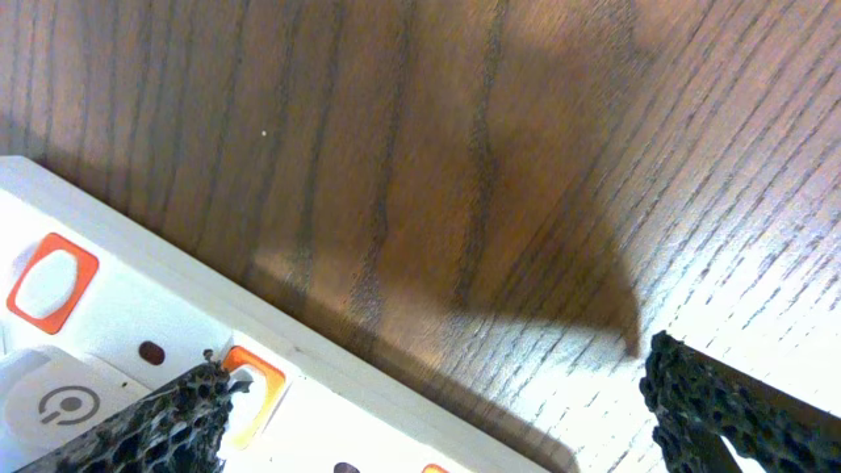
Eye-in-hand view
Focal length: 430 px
Quick check: fingertips to the orange switch seen at (62, 267), along the approach axis, how far? A rough figure will do. Reply in plain English.
In the gripper's forward direction, the gap from the tips to the orange switch seen at (62, 267) measures 17 millimeters.

Can you confirm the orange switch seen at (62, 267) lies to the right of the end effector? Reply YES or NO.
NO

Which direction, up or down in its own view, must the hand go to point right at the orange switch seen at (62, 267)? Reply in plain English.
For the fingers to point right at the orange switch seen at (62, 267), the wrist-cam view says move up.

